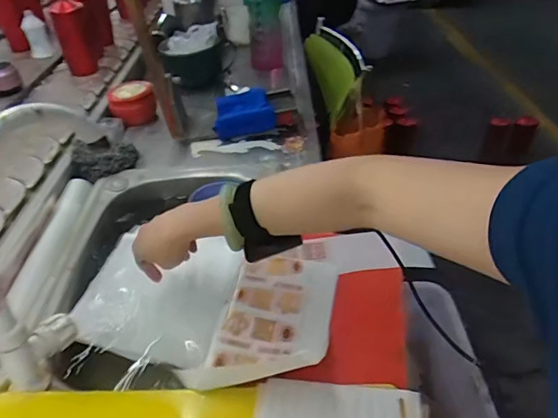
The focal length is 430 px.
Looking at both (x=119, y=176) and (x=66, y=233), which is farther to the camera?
(x=119, y=176)

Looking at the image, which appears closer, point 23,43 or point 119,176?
point 119,176

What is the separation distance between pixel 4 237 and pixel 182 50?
24.95 inches

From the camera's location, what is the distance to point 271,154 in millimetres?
845

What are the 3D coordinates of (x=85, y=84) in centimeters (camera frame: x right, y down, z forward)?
(-51.4, -33.1, 112.5)

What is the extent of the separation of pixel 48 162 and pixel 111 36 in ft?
2.509

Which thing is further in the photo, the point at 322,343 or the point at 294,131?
the point at 294,131

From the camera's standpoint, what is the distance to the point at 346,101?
105.7cm

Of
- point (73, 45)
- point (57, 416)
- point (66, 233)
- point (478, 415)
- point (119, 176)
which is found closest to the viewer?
point (57, 416)

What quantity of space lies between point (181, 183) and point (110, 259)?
0.200 m

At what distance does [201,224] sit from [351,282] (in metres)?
0.219

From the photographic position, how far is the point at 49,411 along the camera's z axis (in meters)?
0.438

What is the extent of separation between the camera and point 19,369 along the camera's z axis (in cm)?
45.1

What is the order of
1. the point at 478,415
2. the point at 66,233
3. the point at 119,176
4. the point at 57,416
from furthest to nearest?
the point at 478,415
the point at 119,176
the point at 66,233
the point at 57,416

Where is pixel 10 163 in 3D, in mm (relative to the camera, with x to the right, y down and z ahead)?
(-532, -91, 831)

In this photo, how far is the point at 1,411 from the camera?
43.9 centimetres

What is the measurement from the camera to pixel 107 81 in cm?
112.9

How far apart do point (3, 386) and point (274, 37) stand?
3.353 ft

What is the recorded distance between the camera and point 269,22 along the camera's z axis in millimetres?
1158

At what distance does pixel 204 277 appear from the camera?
0.635 meters

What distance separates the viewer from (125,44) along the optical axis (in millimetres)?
1341

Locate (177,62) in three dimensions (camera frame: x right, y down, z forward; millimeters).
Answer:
(-258, -374, 1085)

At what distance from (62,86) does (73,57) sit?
0.093m
